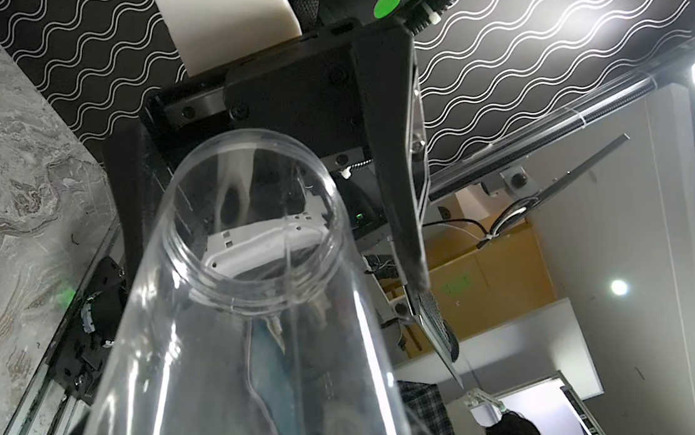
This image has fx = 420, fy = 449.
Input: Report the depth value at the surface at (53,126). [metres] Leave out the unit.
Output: 0.577
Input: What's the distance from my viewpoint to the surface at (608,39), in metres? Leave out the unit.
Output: 0.742
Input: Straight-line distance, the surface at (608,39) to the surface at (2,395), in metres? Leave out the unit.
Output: 0.923
